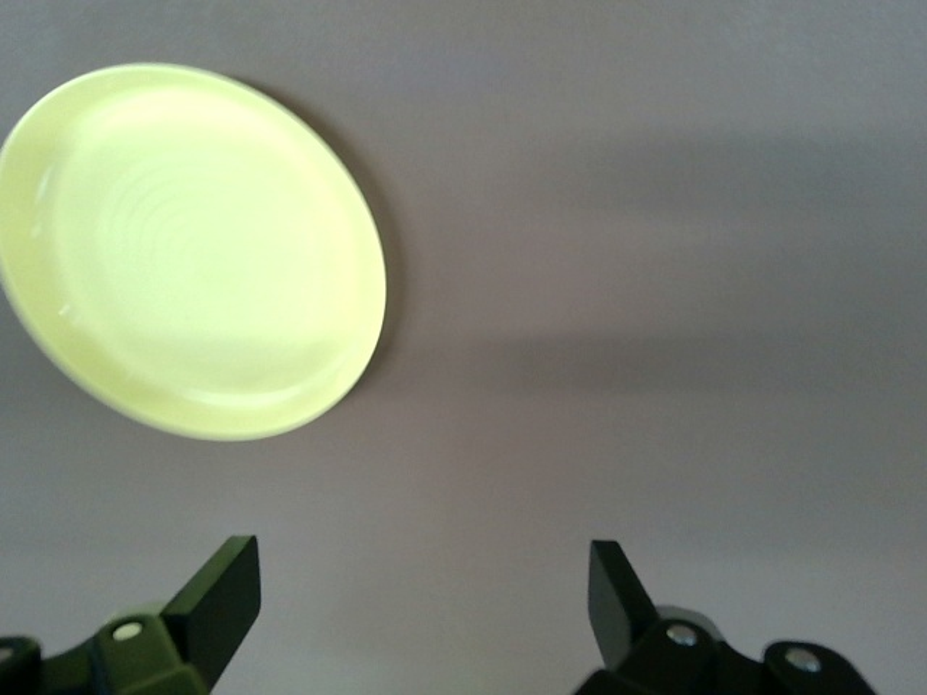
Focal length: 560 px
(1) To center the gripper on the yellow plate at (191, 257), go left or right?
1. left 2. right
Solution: 1.
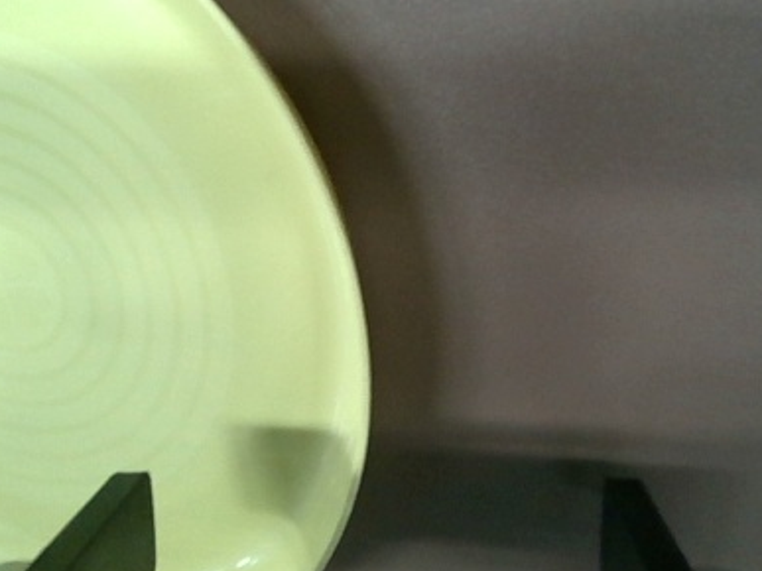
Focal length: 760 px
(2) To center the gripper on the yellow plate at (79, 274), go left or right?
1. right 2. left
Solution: 2.
